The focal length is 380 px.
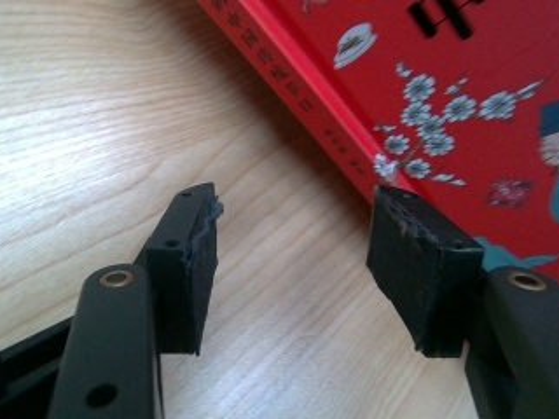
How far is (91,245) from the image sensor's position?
9.5 centimetres

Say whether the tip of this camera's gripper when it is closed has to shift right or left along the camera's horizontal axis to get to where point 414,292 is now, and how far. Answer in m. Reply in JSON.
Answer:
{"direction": "right", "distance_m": 0.025}

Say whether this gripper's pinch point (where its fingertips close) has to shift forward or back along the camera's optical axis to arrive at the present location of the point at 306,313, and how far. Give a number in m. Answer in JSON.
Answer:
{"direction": "forward", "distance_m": 0.019}

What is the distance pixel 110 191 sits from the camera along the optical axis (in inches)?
3.99

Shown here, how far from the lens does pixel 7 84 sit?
9.2 centimetres

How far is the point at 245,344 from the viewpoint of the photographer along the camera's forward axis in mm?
115

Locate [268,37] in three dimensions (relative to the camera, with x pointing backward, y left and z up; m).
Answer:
(-0.105, 0.003, 0.048)

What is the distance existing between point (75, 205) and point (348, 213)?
10.0 cm

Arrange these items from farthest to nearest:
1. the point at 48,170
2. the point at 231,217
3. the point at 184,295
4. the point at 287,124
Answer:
the point at 287,124 → the point at 231,217 → the point at 48,170 → the point at 184,295

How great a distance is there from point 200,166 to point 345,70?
0.053 metres

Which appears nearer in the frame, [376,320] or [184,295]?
[184,295]

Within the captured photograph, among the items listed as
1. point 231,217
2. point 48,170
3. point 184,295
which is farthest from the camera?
point 231,217

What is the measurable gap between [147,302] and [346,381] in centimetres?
9.8

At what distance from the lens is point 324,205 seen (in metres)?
0.148

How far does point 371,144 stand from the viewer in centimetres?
12.1

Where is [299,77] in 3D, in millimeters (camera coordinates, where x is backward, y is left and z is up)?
(-109, -6, 38)

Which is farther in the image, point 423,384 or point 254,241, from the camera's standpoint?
point 423,384

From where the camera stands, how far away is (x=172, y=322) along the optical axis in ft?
0.237

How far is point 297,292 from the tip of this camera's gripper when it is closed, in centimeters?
3.3

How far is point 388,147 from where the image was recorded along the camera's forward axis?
12.3cm

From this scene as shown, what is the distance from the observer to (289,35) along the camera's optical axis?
0.363 ft

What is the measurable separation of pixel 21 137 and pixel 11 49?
24 mm

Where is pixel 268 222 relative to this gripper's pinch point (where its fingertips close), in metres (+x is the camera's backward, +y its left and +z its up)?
(-0.018, 0.007, -0.003)

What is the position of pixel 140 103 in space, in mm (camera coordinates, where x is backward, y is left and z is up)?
(-112, 42, 32)

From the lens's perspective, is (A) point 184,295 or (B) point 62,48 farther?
(B) point 62,48

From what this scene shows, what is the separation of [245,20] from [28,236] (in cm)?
8.0
